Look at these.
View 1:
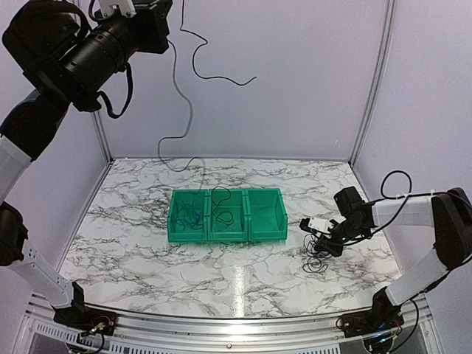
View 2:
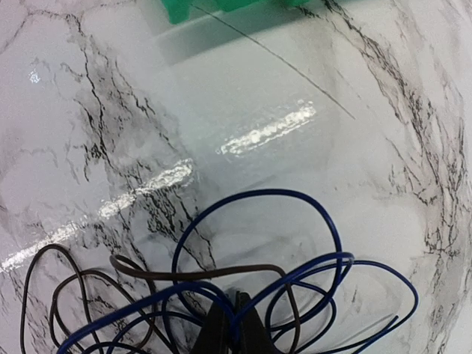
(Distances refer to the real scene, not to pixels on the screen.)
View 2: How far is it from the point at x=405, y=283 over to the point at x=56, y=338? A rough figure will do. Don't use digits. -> One hundred seventy-seven millimetres.
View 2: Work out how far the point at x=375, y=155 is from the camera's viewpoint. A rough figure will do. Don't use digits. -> One hundred one millimetres.
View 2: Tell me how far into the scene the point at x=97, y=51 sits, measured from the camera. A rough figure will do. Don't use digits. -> Ninety millimetres.
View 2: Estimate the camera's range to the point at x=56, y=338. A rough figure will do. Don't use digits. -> Eighty-nine millimetres.
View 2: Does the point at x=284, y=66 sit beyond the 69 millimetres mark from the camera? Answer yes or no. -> Yes.
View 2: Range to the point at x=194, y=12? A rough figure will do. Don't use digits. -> Ninety-three millimetres.
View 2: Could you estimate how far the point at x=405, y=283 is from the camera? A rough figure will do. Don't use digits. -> One hundred three millimetres.
